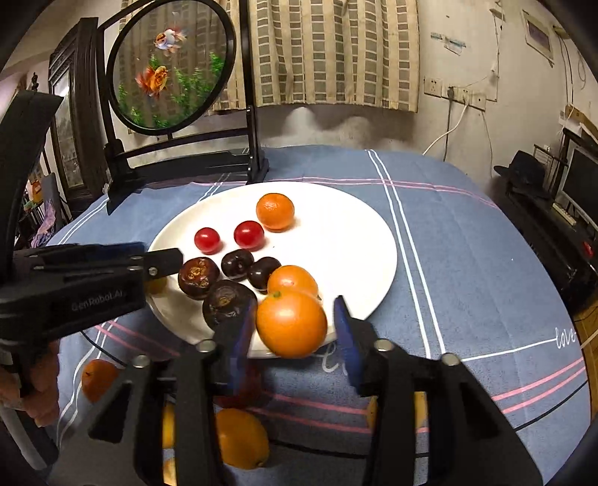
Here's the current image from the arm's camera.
Q: what depth is the surface at (465,243) at
A: 224 mm
Q: Can you measure the surface at (356,320) to the plate seen at (358,243)?
A: 148 mm
Q: What distance is the plate seen at (358,243) from the camera at?
A: 235 mm
Q: What's the range from the camera to the surface at (158,148)?
A: 369 mm
